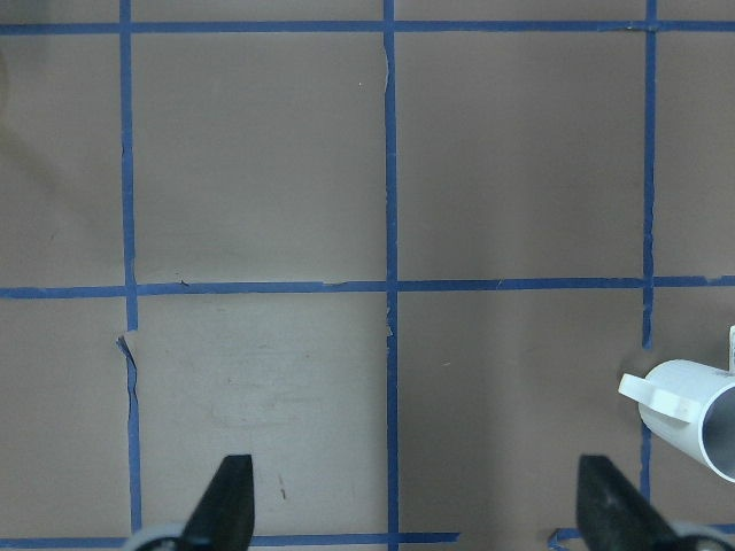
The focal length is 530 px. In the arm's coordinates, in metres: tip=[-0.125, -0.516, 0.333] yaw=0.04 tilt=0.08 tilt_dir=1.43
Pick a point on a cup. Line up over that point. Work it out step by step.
Cup: pixel (685, 398)
Where the gripper would land: (379, 330)
Offset right in the picture ≈ 0.236 m
Offset up in the picture ≈ -0.048 m
Picture right, in the arm's axes = (cos(yaw), sin(yaw)) = (cos(0.04), sin(0.04)) = (0.999, 0.040)
Picture up, in the arm's axes = (-sin(yaw), cos(yaw)) = (-0.040, 0.999)
Move = offset right * picture right + offset up * picture up = 0.236 * (0.999, 0.040) + (-0.048) * (-0.040, 0.999) = (0.238, -0.039) m
New position = tip + move = (-0.125, -0.516) + (0.238, -0.039) = (0.113, -0.555) m
Length of the move = sqrt(0.238^2 + (-0.039)^2) = 0.241 m
Lined up before the move (within 0.02 m)? 0.241 >= 0.02, so no
